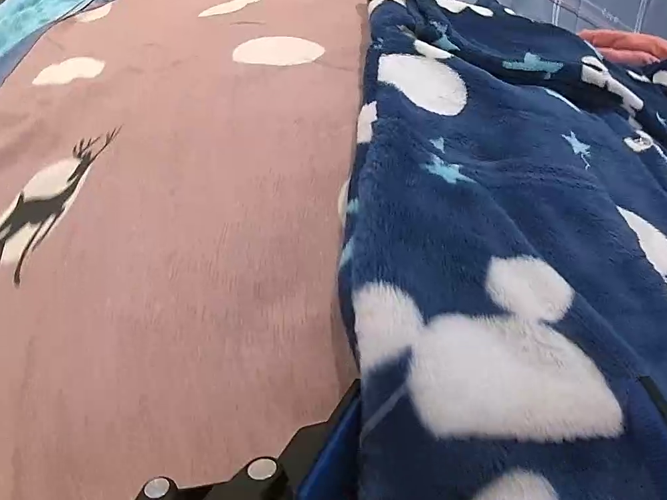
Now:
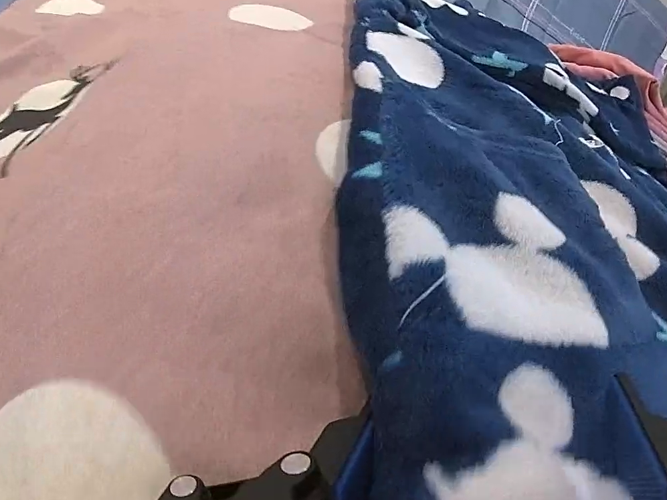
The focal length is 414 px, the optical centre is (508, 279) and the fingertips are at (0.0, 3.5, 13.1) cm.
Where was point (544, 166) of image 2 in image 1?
[571, 194]
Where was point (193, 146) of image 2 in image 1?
[201, 222]
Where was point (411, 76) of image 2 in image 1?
[430, 104]
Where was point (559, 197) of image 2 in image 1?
[590, 228]
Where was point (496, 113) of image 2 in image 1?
[525, 132]
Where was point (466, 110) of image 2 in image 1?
[490, 136]
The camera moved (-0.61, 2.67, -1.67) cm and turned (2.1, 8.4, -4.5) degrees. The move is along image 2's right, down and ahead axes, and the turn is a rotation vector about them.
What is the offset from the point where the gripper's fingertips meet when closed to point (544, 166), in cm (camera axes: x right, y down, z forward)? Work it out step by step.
In image 1: (571, 194)
Lens distortion: small
With the camera's turn undone = (571, 194) rotated by (-2.1, -8.4, 4.5) degrees = (515, 213)
Disparity in y = 213 − 166 = 47 px
Pixels from centre = 213 − 279 = -66 px
Depth = (focal length × move down − pixels from centre × move ahead) / disparity = (414 × 2.67 − (-66) × (-1.67)) / 47 = (1105.38 − 110.22) / 47 = 995.16 / 47 = 21.2 cm
Right of the camera ≈ 1.9 cm
Down from the camera ≈ -6.0 cm
From the fingertips = (right, down, depth) − fingertips = (1.9, -6.0, 21.2) − (0.0, 3.5, 13.1) = (1.9, -9.5, 8.1) cm
If I closed now, would that point be between the fingertips? no
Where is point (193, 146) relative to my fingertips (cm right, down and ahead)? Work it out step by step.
In image 1: (201, 222)
Lens distortion: too large to triangulate
Estimated depth ≈ 11.7 cm
Right of the camera ≈ -11.9 cm
Down from the camera ≈ -5.1 cm
From the fingertips = (right, down, depth) − fingertips = (-11.9, -5.1, 11.7) − (0.0, 3.5, 13.1) = (-11.9, -8.6, -1.4) cm
If I closed now, would that point be between the fingertips? no
